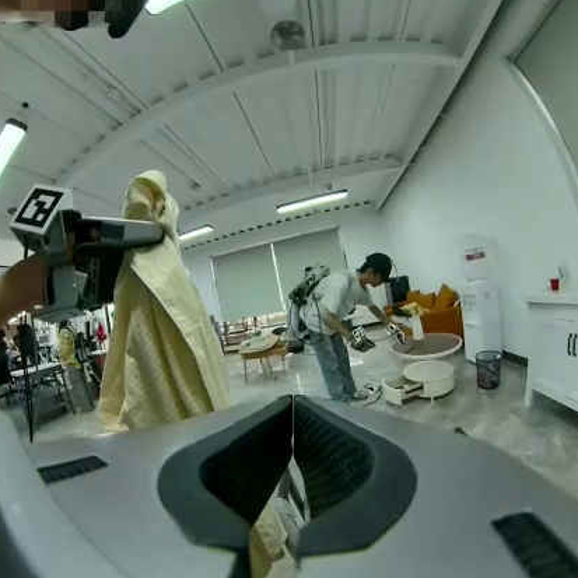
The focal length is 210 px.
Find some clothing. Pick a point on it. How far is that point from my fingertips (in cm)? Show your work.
Where the fingertips would meet: at (284, 395), depth ≈ 10.7 cm
Clothing: at (339, 293), depth ≈ 152.6 cm
Forward = object depth - fingertip depth = 152.6 - 10.7 = 141.9 cm
Right of the fingertips ≈ 31.3 cm
Down from the fingertips ≈ -7.3 cm
Distance = sqrt(forward^2 + right^2 + down^2) = sqrt(141.9^2 + 31.3^2 + (-7.3)^2) = 145.5 cm
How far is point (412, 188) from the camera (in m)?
2.92
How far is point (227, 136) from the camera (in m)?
1.91
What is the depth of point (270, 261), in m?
4.42
